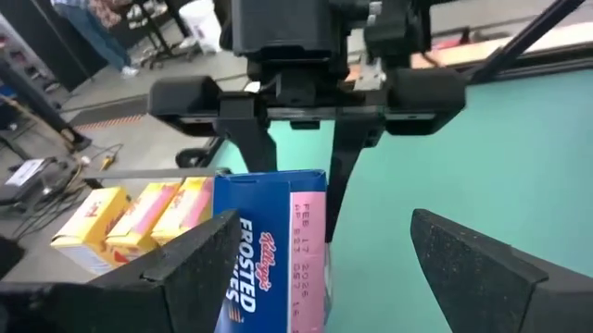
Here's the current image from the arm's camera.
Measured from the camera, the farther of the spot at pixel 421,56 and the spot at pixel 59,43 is the spot at pixel 59,43.
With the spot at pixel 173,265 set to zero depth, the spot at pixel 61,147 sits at 304.0 centimetres.
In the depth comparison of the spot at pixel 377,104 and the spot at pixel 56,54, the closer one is the spot at pixel 377,104.
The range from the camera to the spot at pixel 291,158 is 53.4 centimetres.
